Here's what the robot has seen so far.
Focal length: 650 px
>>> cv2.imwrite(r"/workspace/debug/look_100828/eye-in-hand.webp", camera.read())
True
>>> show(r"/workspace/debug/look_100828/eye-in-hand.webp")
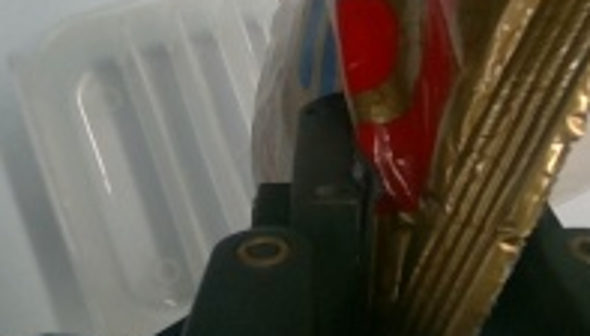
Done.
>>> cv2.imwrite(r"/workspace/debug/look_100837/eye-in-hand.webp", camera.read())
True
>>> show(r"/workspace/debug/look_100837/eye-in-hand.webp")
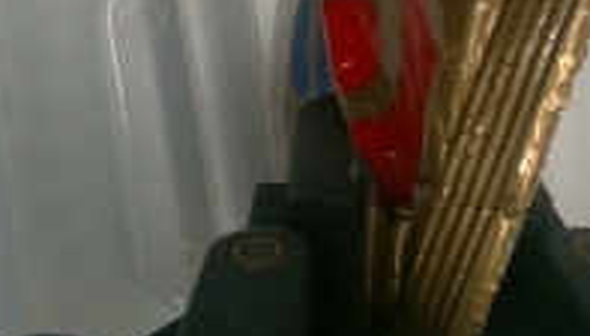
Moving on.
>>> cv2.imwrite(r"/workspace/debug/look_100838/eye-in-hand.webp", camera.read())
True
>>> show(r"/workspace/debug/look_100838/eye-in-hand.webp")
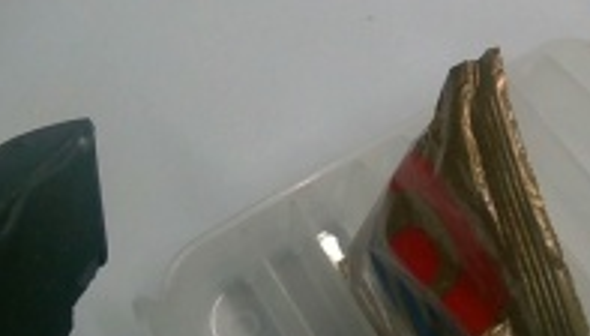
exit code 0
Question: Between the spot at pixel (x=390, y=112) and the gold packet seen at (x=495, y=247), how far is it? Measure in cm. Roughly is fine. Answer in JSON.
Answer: {"estimate_cm": 22}

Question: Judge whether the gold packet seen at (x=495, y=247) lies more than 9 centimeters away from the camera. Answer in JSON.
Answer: {"estimate": true}

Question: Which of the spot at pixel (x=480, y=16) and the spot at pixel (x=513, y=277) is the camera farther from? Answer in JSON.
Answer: {"estimate": "spot at pixel (x=480, y=16)"}

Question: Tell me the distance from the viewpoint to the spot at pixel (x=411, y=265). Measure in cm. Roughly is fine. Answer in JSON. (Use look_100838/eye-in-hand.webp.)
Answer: {"estimate_cm": 15}

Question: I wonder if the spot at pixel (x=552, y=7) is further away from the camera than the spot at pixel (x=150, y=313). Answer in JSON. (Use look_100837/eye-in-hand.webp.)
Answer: {"estimate": false}

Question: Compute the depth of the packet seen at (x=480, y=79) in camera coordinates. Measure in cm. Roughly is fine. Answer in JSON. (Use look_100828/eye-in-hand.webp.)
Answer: {"estimate_cm": 7}

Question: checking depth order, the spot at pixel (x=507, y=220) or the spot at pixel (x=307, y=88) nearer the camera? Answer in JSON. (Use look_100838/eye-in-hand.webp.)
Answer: {"estimate": "spot at pixel (x=507, y=220)"}

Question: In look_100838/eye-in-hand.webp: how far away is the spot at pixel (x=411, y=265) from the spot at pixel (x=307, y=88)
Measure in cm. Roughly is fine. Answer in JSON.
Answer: {"estimate_cm": 20}

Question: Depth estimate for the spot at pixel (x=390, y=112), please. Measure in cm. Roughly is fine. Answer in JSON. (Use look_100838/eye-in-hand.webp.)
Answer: {"estimate_cm": 34}

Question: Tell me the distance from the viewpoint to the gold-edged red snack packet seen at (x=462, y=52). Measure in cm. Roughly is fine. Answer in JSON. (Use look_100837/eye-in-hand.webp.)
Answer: {"estimate_cm": 7}

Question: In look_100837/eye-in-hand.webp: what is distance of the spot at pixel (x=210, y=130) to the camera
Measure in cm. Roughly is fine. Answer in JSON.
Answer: {"estimate_cm": 24}

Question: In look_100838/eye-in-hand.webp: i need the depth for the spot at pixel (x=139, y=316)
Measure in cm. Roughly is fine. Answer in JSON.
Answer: {"estimate_cm": 29}

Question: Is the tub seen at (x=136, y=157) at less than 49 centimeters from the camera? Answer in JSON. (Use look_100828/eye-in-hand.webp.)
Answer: {"estimate": true}

